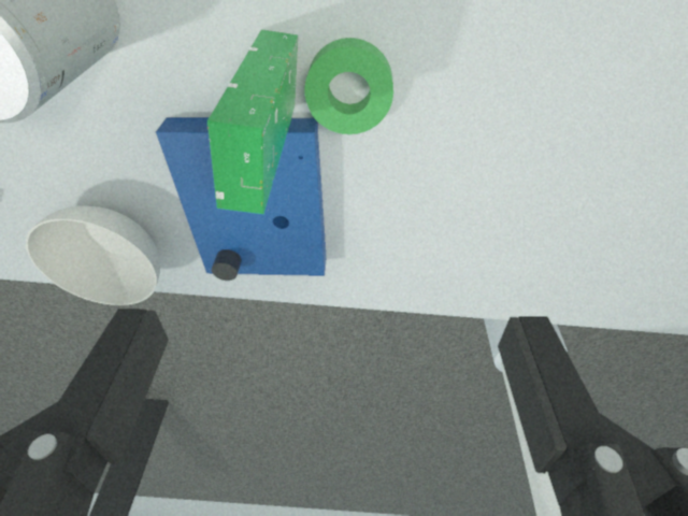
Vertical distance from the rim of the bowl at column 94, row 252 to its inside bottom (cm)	4.7 centimetres
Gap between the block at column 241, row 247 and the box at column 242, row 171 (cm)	1.0 centimetres
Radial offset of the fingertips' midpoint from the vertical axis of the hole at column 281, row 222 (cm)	17.3 centimetres
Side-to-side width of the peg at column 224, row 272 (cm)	2.6 centimetres
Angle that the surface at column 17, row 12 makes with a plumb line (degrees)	0 degrees
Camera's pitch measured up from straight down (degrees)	45 degrees
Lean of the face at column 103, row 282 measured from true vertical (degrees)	25 degrees
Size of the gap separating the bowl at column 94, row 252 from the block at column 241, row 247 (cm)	3.9 centimetres
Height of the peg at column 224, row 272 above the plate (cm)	2.0 centimetres
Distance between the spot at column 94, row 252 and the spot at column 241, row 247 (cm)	17.4 centimetres
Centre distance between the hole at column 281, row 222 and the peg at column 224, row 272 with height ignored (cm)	7.7 centimetres
